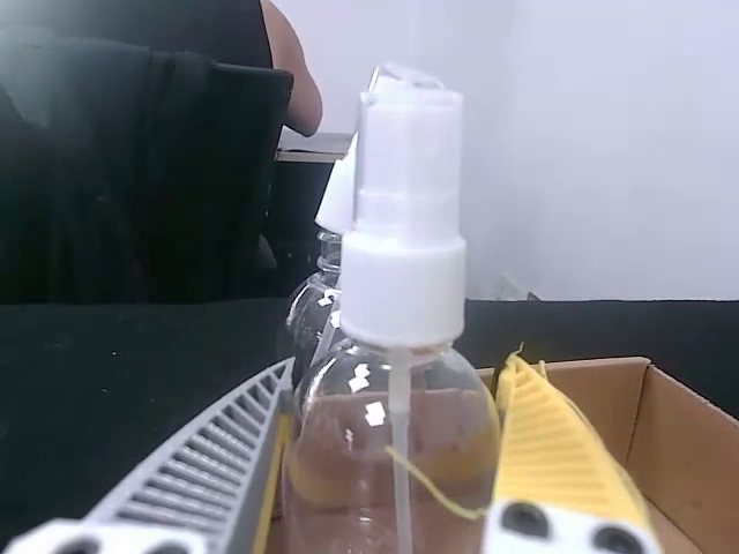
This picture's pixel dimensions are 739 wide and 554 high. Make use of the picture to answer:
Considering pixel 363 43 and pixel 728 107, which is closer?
pixel 728 107

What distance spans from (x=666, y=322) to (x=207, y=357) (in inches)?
14.08

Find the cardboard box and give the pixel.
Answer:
[647,404]

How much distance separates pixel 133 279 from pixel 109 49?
0.758 feet

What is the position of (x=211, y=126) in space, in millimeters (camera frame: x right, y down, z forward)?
(-150, -151, 551)

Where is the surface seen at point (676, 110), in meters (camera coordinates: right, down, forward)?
(0.534, -0.267, 0.873)

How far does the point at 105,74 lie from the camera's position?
1.616 ft

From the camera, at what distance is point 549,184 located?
119.6cm

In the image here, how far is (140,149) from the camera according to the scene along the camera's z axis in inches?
20.76

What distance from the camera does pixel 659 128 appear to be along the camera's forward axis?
90.3cm

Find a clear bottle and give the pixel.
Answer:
[387,439]

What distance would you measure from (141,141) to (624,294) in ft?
2.912

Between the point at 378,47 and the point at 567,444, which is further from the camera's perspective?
the point at 378,47

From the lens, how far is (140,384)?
11.30 inches

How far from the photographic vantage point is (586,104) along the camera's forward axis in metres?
1.068

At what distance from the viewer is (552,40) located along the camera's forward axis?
115.1 centimetres

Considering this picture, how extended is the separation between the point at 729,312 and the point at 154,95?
565mm

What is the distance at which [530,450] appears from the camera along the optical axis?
0.094 metres
